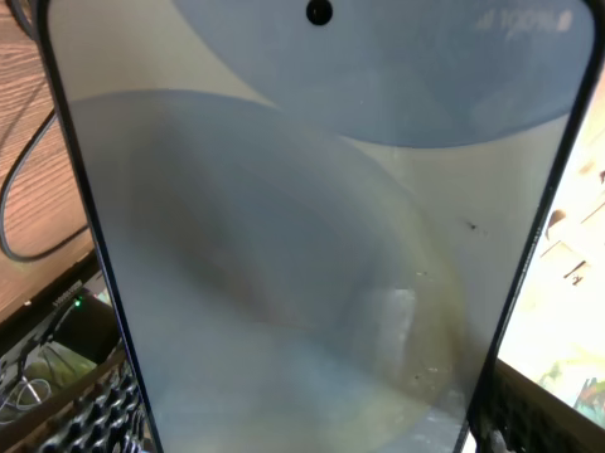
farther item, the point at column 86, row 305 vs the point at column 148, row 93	The point at column 86, row 305
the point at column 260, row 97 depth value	63 millimeters
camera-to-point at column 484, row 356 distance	84 millimeters
